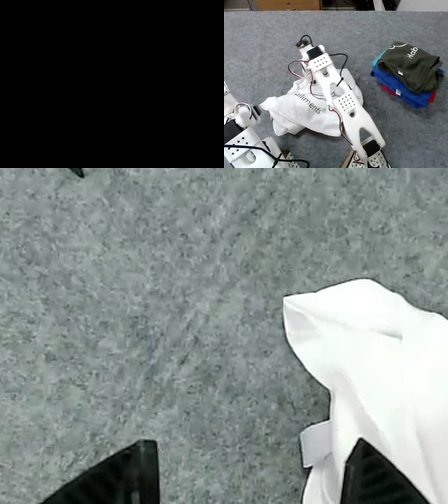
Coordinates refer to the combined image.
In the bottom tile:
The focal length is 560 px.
Where along the depth axis is point 263,328, counting from the camera in millimetres? Digits only. 210
What is the depth value of point 247,485 in millimetres? Digits only. 207
How far from the camera would you say point 27,212 is in millimetres? Digits only. 210
Is it more than 70 mm from the camera to point 369,456? yes
